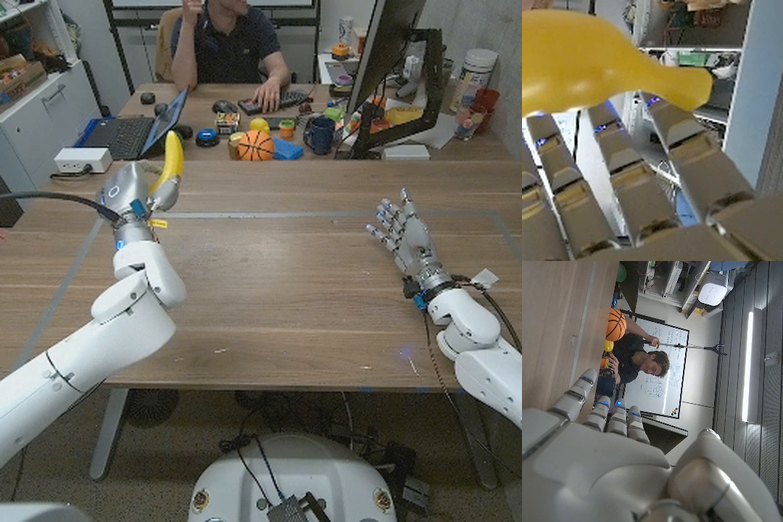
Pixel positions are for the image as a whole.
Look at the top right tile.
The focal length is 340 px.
Subtracting the depth of pixel (717, 37) from that of pixel (595, 164) gives 33 centimeters.
The 3D distance between pixel (652, 147) and pixel (776, 155) comes to 111 centimeters.
The z-distance from the camera to pixel (652, 147) is 249 centimeters.
Measured from the camera, pixel (776, 155) is 147 centimeters away.
